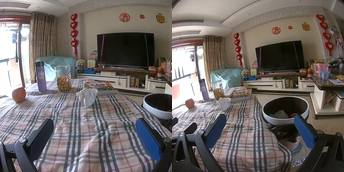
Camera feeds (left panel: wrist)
**Jaw opening for the crumpled tissue seen at (87,98)? No need to be exact.**
81 millimetres

**The table seen at (87,141) or the book seen at (100,86), which one's closer?**
The table

**how far away is the crumpled tissue seen at (87,98) from the camera in this shot
No need to be exact.**
387 millimetres

